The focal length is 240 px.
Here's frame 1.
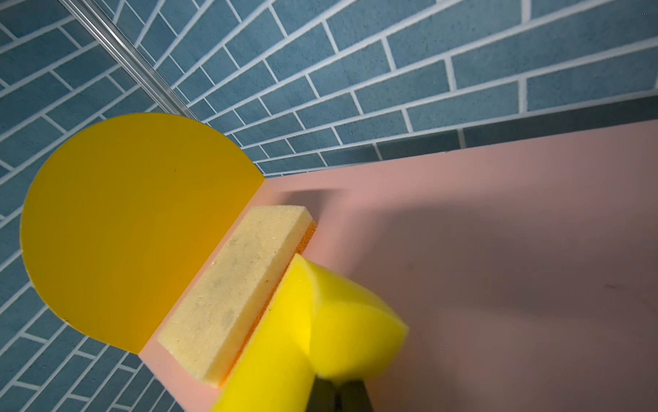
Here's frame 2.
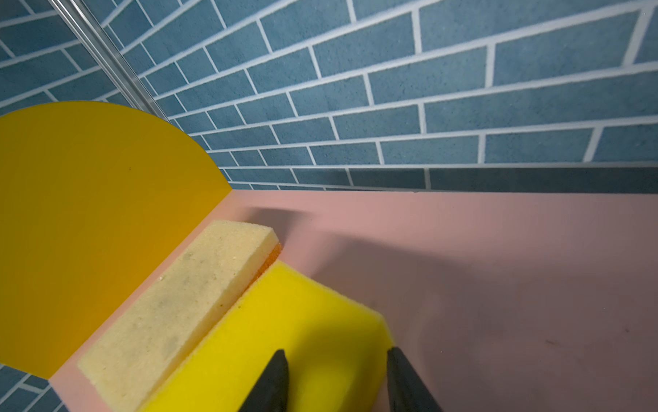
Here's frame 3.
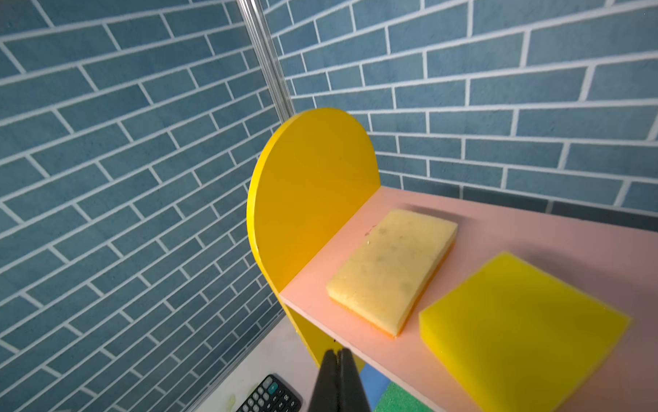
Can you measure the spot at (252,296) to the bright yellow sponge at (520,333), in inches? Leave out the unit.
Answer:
27
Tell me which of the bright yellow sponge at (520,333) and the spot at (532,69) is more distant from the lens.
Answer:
spot at (532,69)
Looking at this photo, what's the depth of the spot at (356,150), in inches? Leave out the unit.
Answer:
12
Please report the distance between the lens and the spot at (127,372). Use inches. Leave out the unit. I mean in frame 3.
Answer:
20
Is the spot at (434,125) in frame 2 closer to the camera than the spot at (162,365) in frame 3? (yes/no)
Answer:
yes
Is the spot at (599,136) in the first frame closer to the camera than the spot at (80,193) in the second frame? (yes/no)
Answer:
yes
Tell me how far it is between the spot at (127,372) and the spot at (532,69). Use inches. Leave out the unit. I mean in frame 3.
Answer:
34
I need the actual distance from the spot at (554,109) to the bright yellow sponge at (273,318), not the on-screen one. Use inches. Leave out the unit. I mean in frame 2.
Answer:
12
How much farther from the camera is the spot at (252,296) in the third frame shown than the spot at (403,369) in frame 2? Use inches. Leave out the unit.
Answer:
25
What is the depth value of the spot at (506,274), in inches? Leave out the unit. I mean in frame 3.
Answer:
7
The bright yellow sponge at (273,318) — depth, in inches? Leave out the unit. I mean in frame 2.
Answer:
4
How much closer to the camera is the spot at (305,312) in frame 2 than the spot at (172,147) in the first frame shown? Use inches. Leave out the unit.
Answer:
5
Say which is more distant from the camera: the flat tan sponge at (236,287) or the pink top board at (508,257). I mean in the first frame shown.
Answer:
flat tan sponge
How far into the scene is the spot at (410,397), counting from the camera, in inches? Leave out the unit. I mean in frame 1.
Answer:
4
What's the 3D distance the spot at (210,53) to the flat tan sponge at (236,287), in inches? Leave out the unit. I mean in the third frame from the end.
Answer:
16
